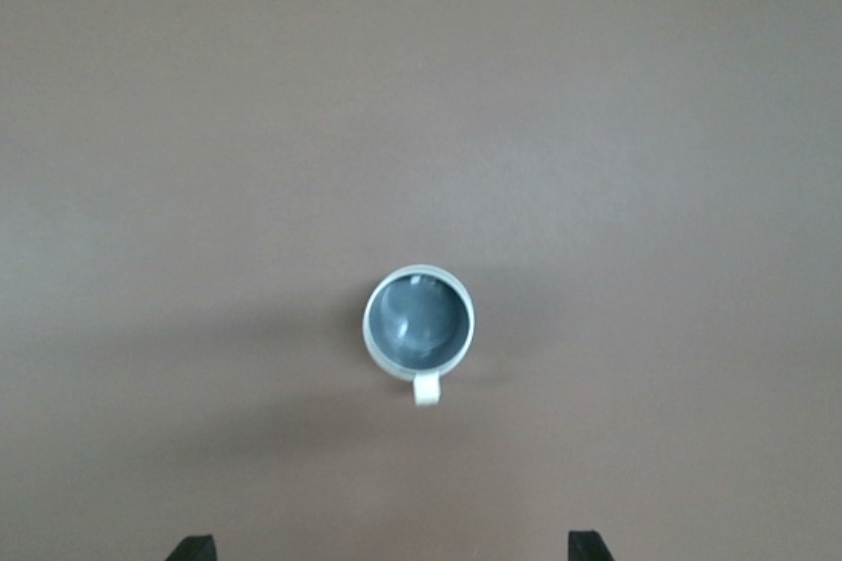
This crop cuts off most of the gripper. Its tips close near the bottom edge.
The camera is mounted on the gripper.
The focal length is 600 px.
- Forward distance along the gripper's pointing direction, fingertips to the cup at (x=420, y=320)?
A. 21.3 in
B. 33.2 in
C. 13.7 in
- C. 13.7 in
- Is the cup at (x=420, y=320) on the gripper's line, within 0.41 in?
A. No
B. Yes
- A. No
